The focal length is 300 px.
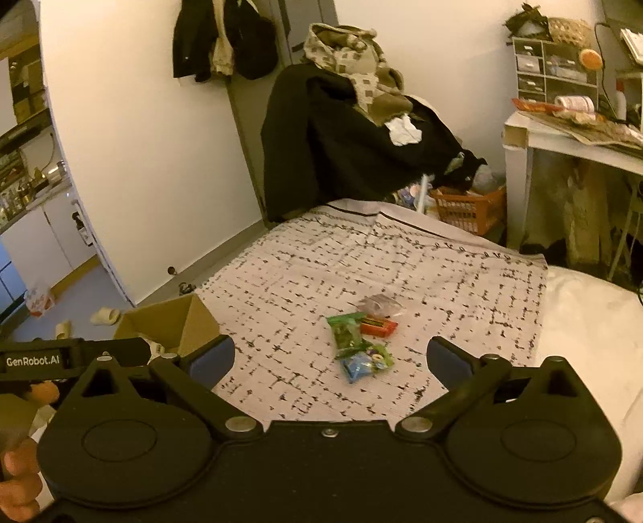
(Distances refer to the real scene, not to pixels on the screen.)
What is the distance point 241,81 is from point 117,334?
140.7cm

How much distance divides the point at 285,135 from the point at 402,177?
0.297 m

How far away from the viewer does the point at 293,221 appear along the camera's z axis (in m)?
0.715

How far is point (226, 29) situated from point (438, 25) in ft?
2.963

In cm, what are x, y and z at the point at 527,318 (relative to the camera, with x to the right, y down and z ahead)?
(27.4, 7.3, 34.6)

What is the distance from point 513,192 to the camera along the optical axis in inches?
19.57

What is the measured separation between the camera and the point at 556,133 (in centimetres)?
32.3

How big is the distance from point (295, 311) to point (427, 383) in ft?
0.790

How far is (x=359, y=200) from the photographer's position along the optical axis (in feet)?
2.119

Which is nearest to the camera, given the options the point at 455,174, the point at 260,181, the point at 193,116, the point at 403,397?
the point at 403,397

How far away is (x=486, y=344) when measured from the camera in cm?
33.4

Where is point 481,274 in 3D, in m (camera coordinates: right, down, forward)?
(0.242, 0.016, 0.436)

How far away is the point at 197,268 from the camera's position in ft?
4.994

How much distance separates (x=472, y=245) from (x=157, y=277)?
4.740 ft

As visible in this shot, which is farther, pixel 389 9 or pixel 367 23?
pixel 367 23

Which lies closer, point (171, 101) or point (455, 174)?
point (455, 174)

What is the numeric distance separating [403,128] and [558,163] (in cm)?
44.6

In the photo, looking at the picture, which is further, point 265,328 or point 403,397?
point 265,328

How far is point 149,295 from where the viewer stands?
1.348 meters

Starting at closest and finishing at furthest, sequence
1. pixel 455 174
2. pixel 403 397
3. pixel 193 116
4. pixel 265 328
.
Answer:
pixel 403 397 → pixel 265 328 → pixel 455 174 → pixel 193 116

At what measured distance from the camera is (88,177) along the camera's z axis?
0.970 metres

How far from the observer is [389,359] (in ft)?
1.147

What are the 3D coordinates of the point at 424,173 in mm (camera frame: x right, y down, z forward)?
(237, -228, 704)
